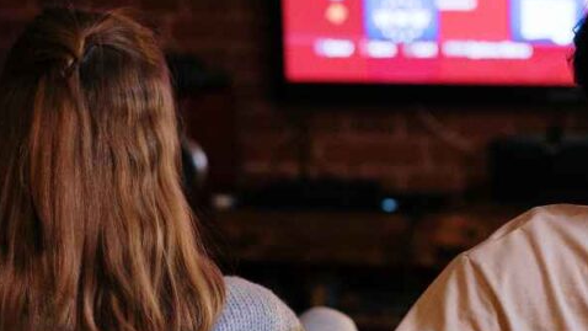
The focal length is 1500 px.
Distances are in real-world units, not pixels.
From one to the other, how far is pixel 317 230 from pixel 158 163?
236 centimetres

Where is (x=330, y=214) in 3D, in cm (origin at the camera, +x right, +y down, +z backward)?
(10, 13, -396)

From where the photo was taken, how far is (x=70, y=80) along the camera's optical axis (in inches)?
61.5

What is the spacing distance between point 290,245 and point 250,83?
64 centimetres

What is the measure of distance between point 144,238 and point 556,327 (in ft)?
1.62

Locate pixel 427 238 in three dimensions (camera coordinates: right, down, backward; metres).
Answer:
(0.34, 0.18, -3.80)

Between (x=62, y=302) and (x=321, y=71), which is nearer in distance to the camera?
(x=62, y=302)

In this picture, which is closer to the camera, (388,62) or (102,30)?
(102,30)

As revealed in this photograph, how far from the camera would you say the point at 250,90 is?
14.5ft

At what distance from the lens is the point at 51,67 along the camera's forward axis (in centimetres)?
156

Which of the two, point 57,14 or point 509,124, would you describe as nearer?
point 57,14

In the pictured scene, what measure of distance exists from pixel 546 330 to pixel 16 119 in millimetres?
614

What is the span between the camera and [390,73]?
4163mm

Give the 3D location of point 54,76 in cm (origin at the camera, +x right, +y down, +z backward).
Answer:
(-24, -9, -156)

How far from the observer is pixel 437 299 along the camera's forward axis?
1.28 meters

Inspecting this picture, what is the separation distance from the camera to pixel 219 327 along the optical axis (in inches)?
63.4

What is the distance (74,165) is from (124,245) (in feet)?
0.32

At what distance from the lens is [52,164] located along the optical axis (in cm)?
155

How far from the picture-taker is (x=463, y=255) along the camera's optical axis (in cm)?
130

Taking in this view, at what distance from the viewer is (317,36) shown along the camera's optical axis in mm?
4206

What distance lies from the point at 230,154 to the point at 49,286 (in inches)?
109
